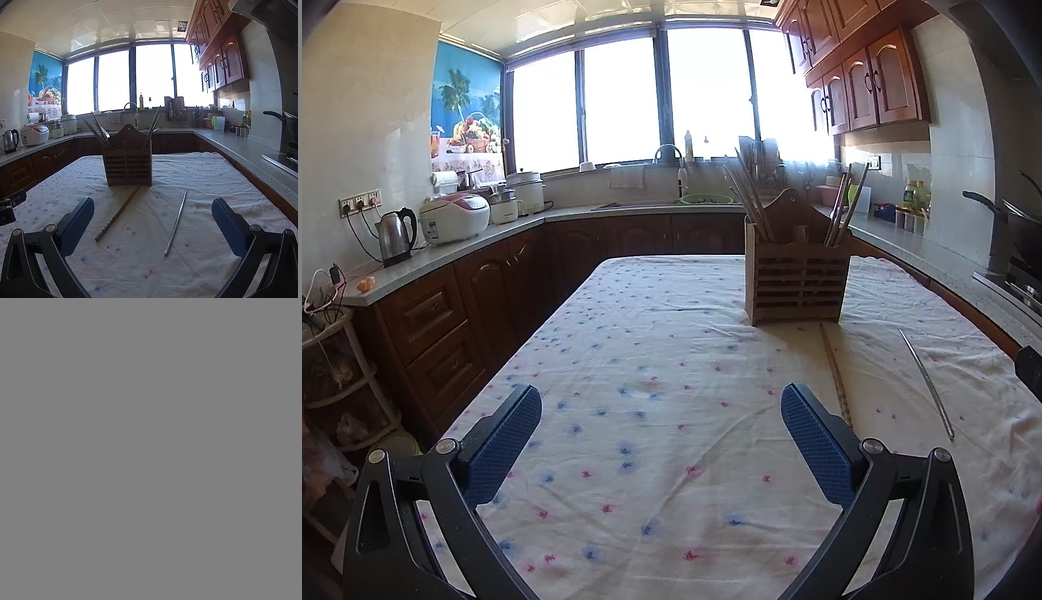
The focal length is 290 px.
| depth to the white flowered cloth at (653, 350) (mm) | 343 |
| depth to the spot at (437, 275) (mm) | 755 |
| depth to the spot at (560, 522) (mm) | 144 |
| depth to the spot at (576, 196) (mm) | 1949 |
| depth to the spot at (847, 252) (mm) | 348 |
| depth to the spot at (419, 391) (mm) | 652 |
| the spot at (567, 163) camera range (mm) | 2031 |
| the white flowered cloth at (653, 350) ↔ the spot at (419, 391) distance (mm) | 885 |
